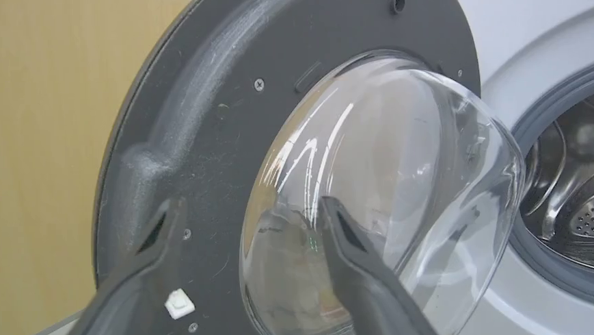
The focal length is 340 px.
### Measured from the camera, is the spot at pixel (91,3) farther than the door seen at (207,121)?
Yep

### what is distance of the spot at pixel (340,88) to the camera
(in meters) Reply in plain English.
In this image, the depth of the spot at pixel (340,88) is roughly 0.255 m.

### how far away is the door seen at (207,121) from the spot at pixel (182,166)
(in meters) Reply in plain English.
Measured in 3D, the distance from the spot at pixel (182,166) to the door seen at (207,121) is 0.031 m.

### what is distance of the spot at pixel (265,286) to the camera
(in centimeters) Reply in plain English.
The spot at pixel (265,286) sits 25.1 cm from the camera.

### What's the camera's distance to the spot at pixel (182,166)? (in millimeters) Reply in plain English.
The depth of the spot at pixel (182,166) is 197 mm.

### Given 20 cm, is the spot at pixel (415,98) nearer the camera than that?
Nope

